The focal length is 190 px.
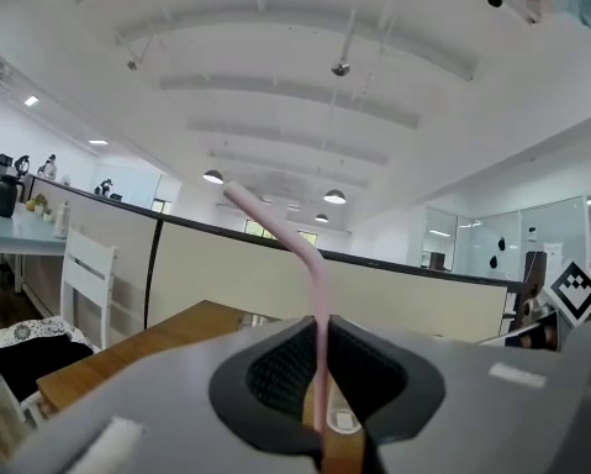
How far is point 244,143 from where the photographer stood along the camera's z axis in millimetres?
4607

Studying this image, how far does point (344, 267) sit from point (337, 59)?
3.15m

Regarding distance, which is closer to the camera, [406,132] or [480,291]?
[480,291]

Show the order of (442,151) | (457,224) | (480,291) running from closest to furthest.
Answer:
(480,291)
(442,151)
(457,224)

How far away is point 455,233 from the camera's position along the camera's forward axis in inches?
134.37

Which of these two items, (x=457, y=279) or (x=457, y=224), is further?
(x=457, y=224)

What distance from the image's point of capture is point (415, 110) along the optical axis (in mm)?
2493

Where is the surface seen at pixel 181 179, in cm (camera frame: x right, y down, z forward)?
(-320.3, -154.9, 477.7)

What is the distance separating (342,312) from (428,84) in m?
3.41

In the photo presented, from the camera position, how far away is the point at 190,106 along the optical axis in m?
3.52

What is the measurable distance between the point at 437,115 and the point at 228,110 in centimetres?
418.2

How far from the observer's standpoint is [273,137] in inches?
163.90

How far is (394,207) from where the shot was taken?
379.9cm

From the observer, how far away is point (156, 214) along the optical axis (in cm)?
73.2

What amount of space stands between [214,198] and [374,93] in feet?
18.05

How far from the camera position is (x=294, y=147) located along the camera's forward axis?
14.503 feet

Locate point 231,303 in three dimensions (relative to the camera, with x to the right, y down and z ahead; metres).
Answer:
(-0.249, 0.253, 0.695)

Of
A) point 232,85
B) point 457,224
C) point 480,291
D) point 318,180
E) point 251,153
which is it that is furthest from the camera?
point 318,180

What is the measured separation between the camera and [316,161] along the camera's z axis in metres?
4.76

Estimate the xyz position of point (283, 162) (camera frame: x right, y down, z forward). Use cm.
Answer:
(-38.8, -212.9, 510.9)

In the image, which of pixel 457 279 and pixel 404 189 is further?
pixel 404 189

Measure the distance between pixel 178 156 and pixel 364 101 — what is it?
458.7 cm

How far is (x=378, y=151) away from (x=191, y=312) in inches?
179.02
